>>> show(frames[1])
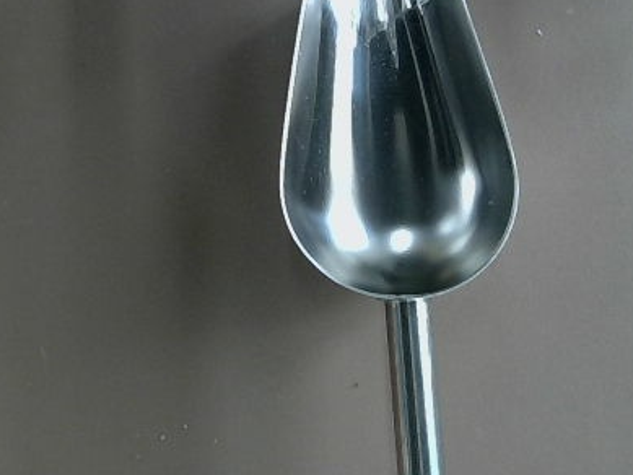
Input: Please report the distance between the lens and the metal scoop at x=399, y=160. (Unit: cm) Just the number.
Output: 32.1
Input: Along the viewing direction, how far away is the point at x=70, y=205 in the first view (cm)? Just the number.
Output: 34.4
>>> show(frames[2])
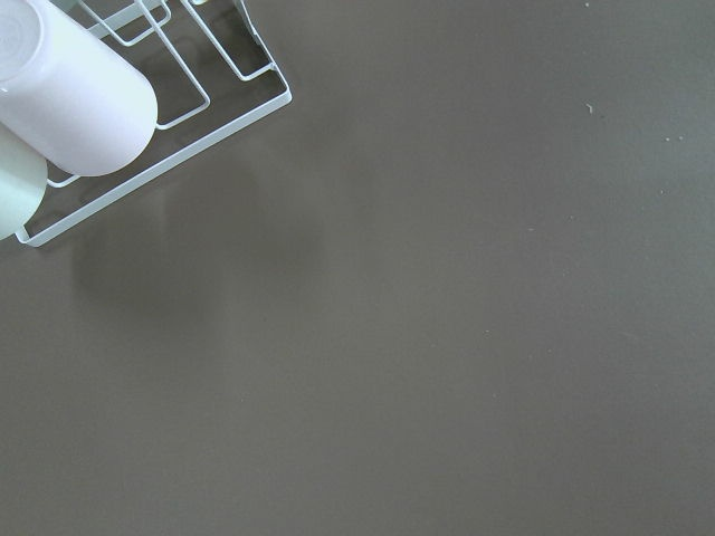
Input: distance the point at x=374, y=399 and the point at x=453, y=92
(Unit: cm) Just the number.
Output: 23.8
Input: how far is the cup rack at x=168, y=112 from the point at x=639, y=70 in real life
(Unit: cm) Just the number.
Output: 36.3
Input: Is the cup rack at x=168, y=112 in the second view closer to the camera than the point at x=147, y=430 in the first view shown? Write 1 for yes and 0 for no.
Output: 0
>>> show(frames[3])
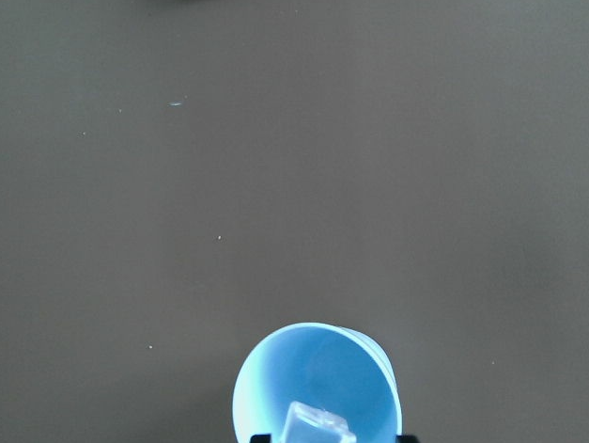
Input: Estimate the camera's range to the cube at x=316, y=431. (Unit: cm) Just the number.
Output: 15.9
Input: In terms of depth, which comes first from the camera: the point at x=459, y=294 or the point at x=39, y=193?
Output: point at x=459, y=294
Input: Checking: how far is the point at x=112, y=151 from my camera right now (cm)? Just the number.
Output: 34.6
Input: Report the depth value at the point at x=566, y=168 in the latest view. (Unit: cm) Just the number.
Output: 24.8
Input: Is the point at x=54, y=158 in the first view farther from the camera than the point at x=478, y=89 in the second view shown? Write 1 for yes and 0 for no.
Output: 0
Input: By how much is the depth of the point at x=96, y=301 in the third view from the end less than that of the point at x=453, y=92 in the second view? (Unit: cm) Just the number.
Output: 5.2
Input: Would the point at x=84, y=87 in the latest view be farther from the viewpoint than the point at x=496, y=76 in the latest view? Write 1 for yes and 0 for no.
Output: 1
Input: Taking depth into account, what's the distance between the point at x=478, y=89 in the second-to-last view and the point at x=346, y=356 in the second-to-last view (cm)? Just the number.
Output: 22.5
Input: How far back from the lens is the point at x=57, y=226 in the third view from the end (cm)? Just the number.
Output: 34.5
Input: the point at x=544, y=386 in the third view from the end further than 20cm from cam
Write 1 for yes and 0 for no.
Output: 1
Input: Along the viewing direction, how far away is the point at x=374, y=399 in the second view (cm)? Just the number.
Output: 36.4
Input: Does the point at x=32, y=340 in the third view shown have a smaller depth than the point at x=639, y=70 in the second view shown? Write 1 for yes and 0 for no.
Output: 1
